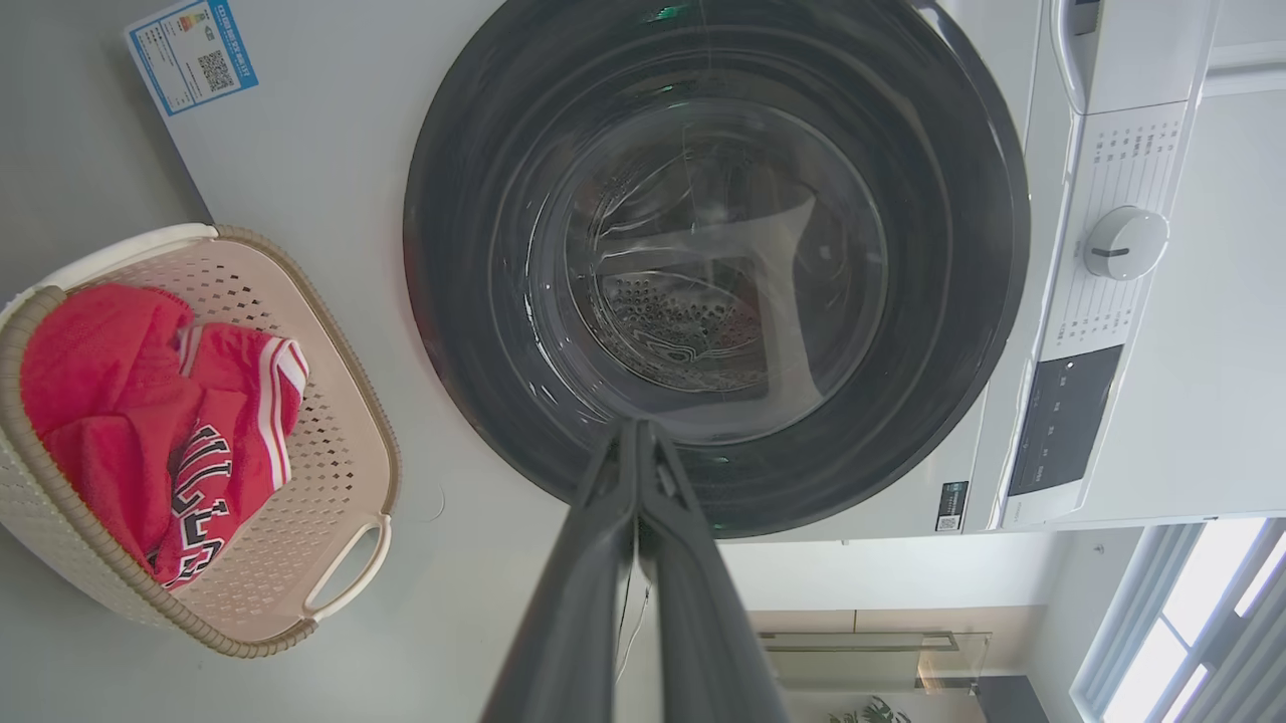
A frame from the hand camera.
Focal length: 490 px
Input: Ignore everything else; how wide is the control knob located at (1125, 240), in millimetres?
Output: 55 mm
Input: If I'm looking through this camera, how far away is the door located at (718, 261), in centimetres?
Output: 42.5 cm or so.
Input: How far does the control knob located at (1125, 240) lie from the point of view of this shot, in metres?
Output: I'd estimate 0.343 m.
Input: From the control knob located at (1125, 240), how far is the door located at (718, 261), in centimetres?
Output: They're about 29.9 cm apart.
